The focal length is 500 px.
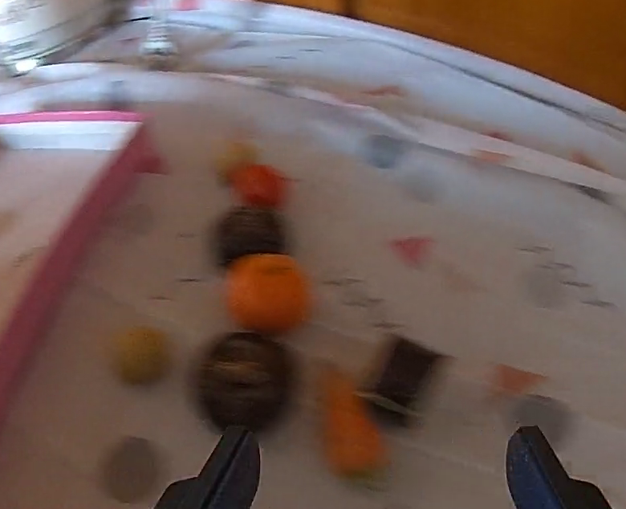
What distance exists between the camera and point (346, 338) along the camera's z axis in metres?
0.237

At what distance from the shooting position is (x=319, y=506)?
0.598ft

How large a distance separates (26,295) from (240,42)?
32.5 cm

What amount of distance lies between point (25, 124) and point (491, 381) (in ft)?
1.224

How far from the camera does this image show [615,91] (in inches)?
13.34

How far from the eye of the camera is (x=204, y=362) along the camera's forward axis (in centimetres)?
20.6

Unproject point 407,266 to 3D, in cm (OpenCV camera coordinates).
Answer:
(5.1, 0.7, 26.7)

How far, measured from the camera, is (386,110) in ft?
1.074

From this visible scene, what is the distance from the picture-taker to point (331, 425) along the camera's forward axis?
19.7 centimetres

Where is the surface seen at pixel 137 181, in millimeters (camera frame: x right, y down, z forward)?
(-118, -50, 314)

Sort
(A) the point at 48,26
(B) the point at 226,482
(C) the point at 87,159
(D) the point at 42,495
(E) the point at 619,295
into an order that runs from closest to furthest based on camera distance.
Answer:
(B) the point at 226,482, (D) the point at 42,495, (E) the point at 619,295, (C) the point at 87,159, (A) the point at 48,26

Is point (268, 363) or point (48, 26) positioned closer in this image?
point (268, 363)

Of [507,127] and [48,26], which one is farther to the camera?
[48,26]

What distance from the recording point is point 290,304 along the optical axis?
0.221 metres

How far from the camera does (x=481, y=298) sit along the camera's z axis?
25.2cm

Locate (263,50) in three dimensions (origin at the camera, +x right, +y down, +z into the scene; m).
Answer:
(-0.049, -0.185, 0.421)

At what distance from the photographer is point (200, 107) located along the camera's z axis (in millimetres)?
352

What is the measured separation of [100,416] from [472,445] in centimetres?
17.1

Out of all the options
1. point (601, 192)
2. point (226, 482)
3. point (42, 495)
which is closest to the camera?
point (226, 482)

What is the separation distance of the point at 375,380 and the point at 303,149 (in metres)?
0.187

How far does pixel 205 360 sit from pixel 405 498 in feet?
0.338

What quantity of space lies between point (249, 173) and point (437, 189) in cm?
11.7
